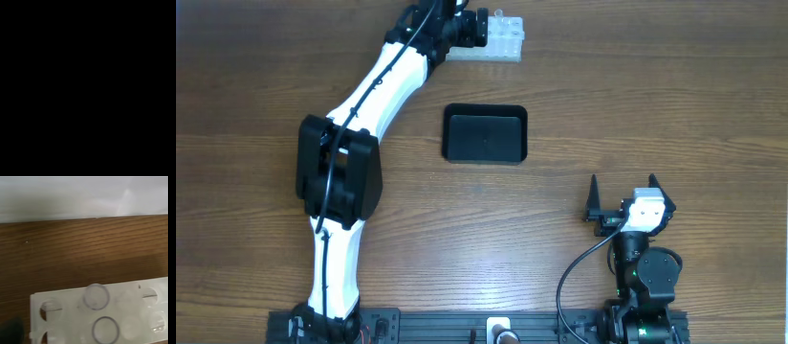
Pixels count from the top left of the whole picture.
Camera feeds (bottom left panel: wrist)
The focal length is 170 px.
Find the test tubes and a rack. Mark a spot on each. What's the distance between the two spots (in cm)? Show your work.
Test tubes: pixel (96, 297), depth ≈ 14.4 cm
Rack: pixel (132, 312), depth ≈ 14.6 cm
Difference in the image plane ≈ 3.4 cm
Depth difference = 14.6 − 14.4 = 0.2 cm
Straight-line distance = √(difference in the image plane² + depth difference²) = √(3.4² + 0.2²) = 3.4 cm
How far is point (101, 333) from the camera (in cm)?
13.7
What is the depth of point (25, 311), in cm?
21.6
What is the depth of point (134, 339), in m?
0.14
